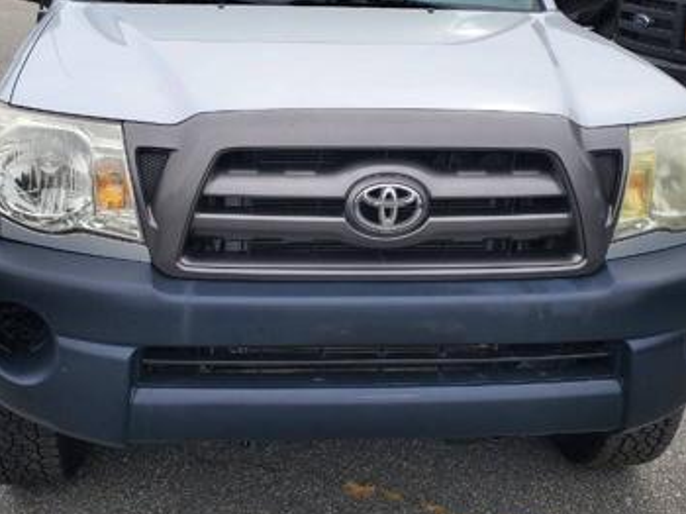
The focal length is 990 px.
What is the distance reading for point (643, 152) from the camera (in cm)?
229

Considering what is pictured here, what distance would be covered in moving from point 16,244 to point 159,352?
392 millimetres

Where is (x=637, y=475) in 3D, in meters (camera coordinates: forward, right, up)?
(2.94, 0.85, -0.63)

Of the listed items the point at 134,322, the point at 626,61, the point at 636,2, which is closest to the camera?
the point at 134,322

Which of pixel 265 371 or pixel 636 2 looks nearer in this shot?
pixel 265 371

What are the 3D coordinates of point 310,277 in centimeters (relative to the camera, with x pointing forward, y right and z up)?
(210, -7, -4)

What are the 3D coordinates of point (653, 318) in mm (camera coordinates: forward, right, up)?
(2223, 686, -134)

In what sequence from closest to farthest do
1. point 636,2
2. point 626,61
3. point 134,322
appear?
1. point 134,322
2. point 626,61
3. point 636,2

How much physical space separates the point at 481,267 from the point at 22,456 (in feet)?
4.18

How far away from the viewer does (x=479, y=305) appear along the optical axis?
2.12 m

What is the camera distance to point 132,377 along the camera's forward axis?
6.85ft

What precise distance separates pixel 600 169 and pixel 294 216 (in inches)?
27.9

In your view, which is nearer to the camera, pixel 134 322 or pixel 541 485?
pixel 134 322

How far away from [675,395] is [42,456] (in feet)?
5.12

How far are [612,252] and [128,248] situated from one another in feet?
3.50

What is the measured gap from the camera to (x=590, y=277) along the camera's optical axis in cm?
220

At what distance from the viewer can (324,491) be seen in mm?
2786

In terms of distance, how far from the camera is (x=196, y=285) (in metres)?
2.07

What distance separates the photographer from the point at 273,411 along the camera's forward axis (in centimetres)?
213

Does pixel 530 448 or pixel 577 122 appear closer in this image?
pixel 577 122

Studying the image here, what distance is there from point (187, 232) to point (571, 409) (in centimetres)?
93

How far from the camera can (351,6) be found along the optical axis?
3075mm

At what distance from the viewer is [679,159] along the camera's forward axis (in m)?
2.35
